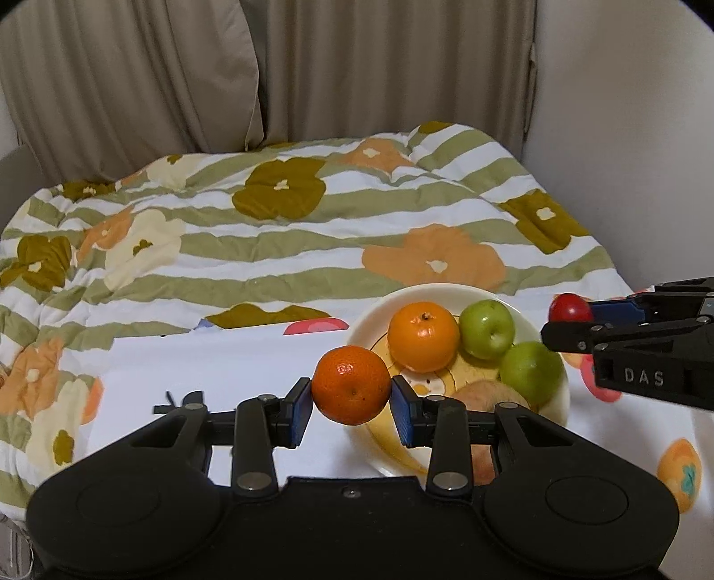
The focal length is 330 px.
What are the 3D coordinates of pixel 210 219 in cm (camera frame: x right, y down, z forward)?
(-36.1, -23.3, 78.1)

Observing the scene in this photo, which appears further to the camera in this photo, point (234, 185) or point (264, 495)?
point (234, 185)

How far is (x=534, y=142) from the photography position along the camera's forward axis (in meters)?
1.079

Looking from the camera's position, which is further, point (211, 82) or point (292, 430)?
point (211, 82)

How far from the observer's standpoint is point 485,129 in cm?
116.7

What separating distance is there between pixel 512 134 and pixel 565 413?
1.310 meters

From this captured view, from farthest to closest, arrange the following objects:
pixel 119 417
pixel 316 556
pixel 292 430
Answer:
pixel 119 417 → pixel 292 430 → pixel 316 556

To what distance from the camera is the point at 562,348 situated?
0.543 feet

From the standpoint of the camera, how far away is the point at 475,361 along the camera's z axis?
29.1 centimetres

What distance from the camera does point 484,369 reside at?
286 mm

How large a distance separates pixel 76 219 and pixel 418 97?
131.1cm

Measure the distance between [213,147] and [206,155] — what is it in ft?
0.265

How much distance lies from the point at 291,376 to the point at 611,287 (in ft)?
2.087

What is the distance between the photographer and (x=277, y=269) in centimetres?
67.3

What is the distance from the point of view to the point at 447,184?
0.770 metres

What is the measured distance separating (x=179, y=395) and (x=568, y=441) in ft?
1.023

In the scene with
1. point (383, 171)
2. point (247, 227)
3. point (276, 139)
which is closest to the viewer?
point (247, 227)

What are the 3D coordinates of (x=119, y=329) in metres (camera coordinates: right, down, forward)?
(-0.498, 0.040, 0.588)

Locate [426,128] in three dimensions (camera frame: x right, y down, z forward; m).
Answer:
(0.257, -0.620, 0.994)

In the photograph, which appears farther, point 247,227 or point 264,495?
point 247,227

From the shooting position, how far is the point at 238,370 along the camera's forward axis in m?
0.303

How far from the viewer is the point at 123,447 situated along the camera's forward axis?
64 millimetres

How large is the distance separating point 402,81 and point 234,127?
629 mm
